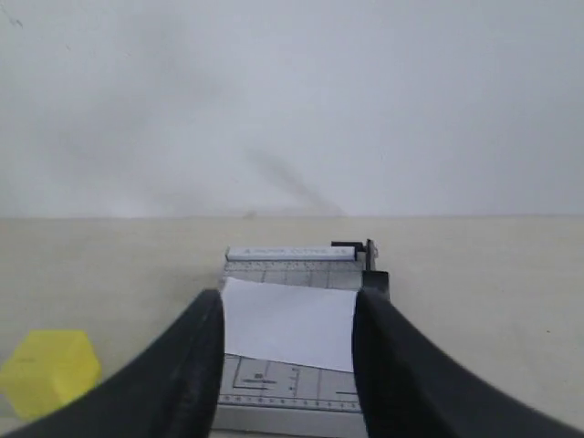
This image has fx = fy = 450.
The grey gridded cutter board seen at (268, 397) or the yellow cube — which is the hand nearer to?
(A) the grey gridded cutter board
(B) the yellow cube
A
Check whether the paper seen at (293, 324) sits less than 20 centimeters away from the jaw tips.
(A) No
(B) Yes
A
